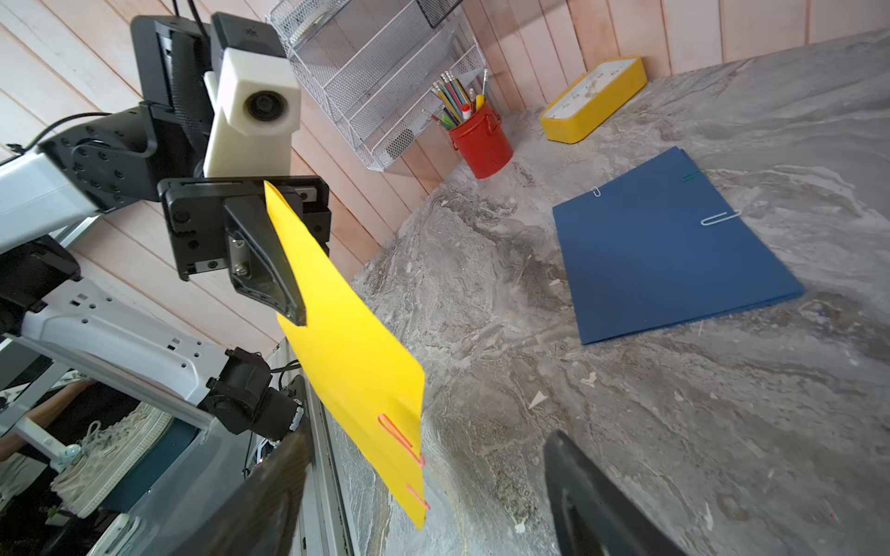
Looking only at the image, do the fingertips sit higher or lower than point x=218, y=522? The fingertips are higher in the image.
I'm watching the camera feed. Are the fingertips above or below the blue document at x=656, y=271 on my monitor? The fingertips appear below the blue document at x=656, y=271 in the frame.
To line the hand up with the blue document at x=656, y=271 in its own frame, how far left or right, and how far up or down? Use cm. Shift 21.7 cm right and 4.2 cm down.
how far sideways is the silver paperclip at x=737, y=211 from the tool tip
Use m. Approximately 0.282 m right.
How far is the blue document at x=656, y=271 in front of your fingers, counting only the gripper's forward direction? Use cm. It's 20.6 cm.
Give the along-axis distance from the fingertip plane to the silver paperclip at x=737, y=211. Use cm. Roughly 21.8 cm.
